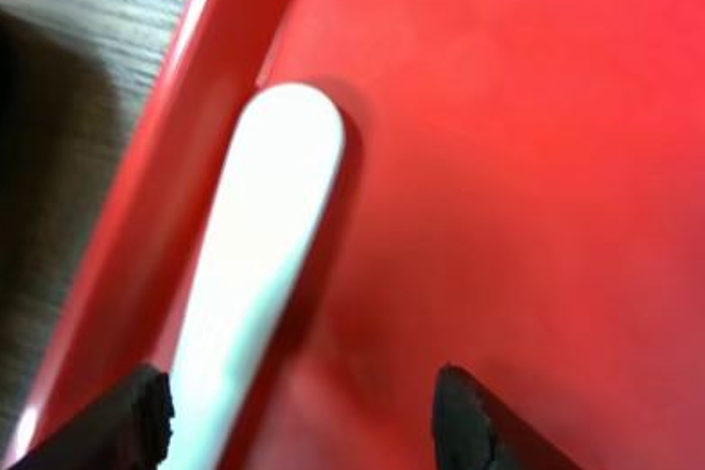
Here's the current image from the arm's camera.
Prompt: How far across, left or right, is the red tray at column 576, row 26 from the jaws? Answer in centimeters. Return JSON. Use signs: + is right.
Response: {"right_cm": 5}

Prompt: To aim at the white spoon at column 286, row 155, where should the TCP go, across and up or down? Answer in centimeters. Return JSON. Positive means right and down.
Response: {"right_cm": 0, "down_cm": -3}

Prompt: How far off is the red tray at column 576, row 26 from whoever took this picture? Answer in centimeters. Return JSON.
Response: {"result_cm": 11}

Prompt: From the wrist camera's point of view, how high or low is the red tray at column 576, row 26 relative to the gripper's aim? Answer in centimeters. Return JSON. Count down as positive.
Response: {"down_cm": -5}

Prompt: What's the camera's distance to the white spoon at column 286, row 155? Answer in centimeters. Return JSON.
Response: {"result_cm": 12}

